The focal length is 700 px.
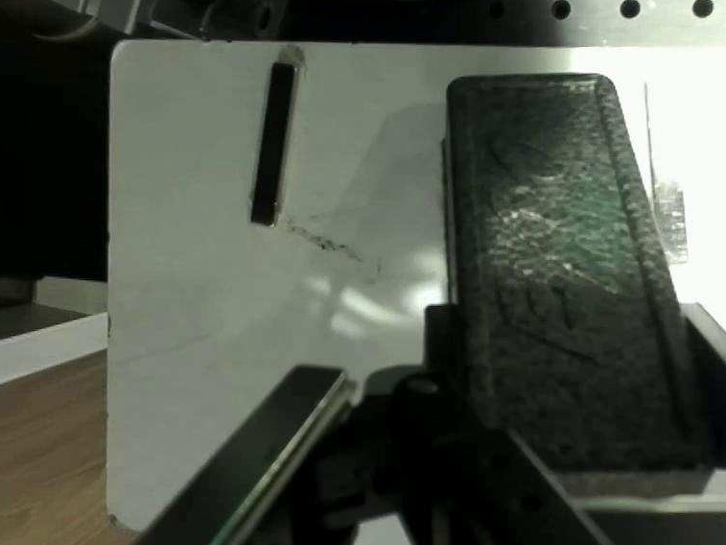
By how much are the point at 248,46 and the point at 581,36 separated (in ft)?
0.395

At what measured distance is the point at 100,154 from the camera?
13.51 inches

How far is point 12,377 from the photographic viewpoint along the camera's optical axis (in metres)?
0.916

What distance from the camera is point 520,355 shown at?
0.142 metres

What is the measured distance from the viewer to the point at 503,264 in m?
0.156

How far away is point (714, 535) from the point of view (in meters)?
0.085

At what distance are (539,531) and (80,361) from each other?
99.7 cm

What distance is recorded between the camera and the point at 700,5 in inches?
9.12

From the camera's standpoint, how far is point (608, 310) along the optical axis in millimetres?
146

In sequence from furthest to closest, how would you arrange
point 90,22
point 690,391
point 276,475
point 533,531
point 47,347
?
point 47,347
point 90,22
point 690,391
point 276,475
point 533,531

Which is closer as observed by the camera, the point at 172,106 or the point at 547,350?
the point at 547,350

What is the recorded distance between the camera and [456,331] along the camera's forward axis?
14.5cm

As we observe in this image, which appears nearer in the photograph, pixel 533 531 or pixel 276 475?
pixel 533 531

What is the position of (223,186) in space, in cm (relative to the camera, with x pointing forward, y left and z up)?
(27.2, 5.1, 3.2)

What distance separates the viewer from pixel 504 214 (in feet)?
0.544

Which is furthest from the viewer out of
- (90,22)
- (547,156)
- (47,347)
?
(47,347)

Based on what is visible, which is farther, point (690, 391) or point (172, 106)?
point (172, 106)

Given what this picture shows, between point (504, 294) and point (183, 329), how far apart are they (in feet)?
0.558

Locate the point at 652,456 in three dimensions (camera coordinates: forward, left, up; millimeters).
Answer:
(126, -54, -34)

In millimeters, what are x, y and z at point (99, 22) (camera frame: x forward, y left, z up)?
(307, 108, 104)

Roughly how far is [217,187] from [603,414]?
7.23 inches

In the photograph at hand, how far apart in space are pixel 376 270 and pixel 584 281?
11.1cm
